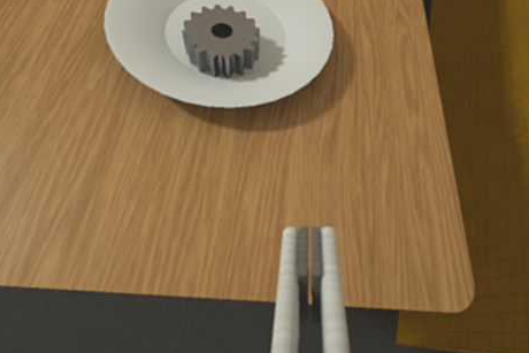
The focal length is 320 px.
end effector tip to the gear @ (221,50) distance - 14.7 centimetres
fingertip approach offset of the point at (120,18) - 14.9 centimetres
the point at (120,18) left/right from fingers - 11.9 centimetres left
